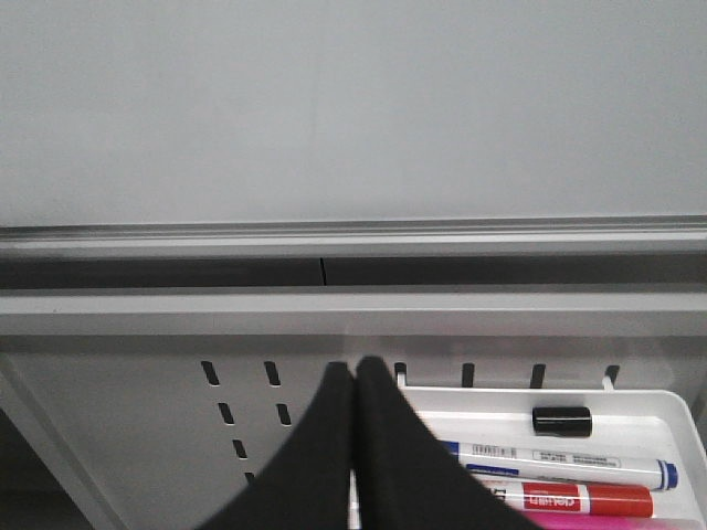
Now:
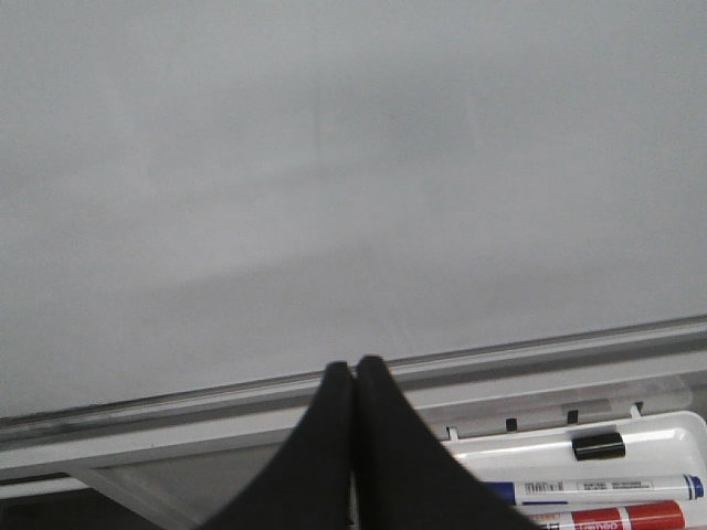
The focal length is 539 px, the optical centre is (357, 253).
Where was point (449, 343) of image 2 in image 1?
[418, 212]
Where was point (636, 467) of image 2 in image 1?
[603, 446]
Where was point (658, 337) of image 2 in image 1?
[653, 241]
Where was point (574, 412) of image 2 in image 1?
[540, 367]
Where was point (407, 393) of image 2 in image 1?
[359, 297]
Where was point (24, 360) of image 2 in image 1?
out of view
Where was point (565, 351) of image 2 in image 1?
[546, 244]
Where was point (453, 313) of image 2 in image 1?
[430, 160]
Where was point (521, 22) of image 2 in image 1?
out of view
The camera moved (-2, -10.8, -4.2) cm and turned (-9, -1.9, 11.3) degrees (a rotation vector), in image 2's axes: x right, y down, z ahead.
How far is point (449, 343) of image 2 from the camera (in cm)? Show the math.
In image 1: (418, 212)
Lens distortion: small
Without the rotation = (418, 212) rotated by (9, 1.9, -11.3) degrees = (420, 112)
Shift in y = 112 − 343 = -231 px
Pixels from centre = 112 − 253 = -141 px
Depth = (focal length × move down − pixels from centre × move ahead) / shift = (539 × (-10.8) − (-141) × (-4.2)) / (-231) = (-5821.2 − 592.2) / (-231) = -6413.4 / (-231) = 27.8 cm
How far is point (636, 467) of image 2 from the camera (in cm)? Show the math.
In image 1: (603, 446)
Lens distortion: small
Without the rotation = (603, 446) rotated by (9, 1.9, -11.3) degrees = (640, 306)
Shift in y = 306 − 467 = -161 px
Pixels from centre = 306 − 253 = 53 px
Depth = (focal length × move down − pixels from centre × move ahead) / shift = (539 × (-10.8) − 53 × (-4.2)) / (-161) = (-5821.2 − (-222.6)) / (-161) = -5598.6 / (-161) = 34.8 cm
